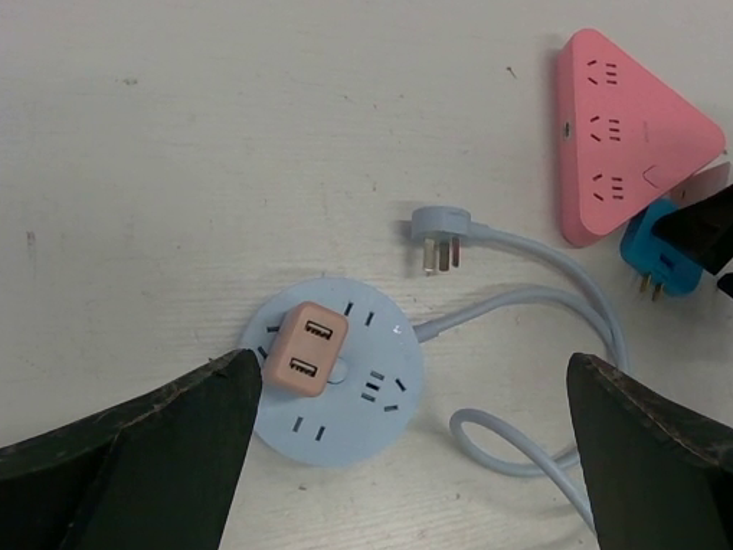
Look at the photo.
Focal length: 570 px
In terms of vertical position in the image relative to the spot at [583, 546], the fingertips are further up.
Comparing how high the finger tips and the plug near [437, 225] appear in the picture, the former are lower.
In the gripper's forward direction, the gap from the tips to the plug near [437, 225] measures 160 mm.
